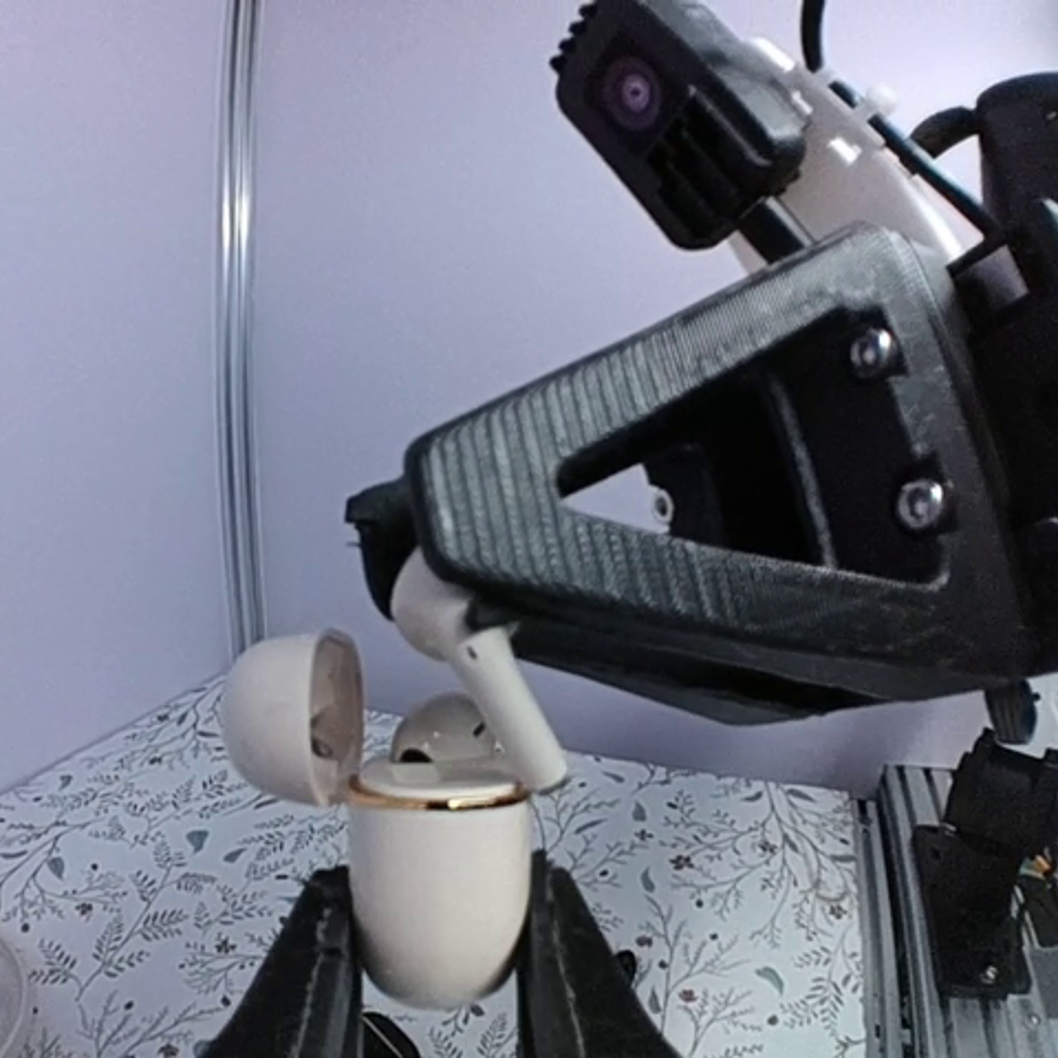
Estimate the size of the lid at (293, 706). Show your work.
Real size ≈ 2.0 cm
Edges: (293, 635), (293, 801)
Size in the image = 801 - 635 = 166 px
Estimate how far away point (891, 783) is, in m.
0.587
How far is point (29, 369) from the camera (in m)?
0.592
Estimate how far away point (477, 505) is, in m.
0.078
